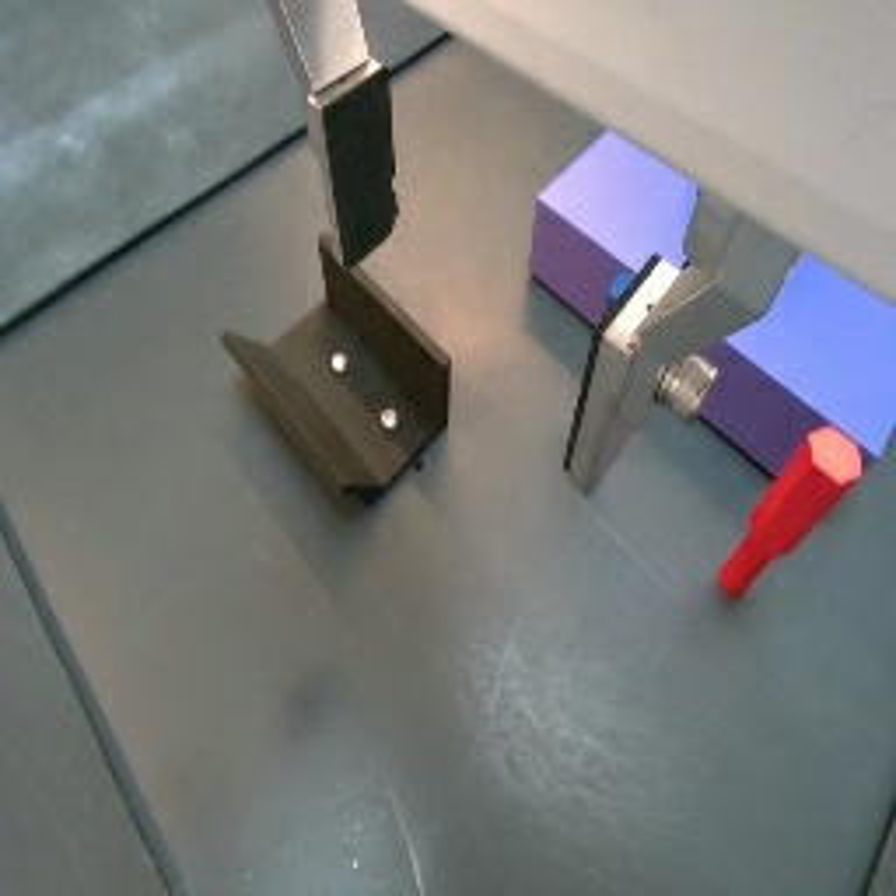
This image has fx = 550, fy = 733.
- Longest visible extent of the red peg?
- Approximately 9.6 cm.
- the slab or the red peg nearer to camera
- The red peg sits closer.
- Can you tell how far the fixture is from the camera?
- Somewhere near 36.1 cm.
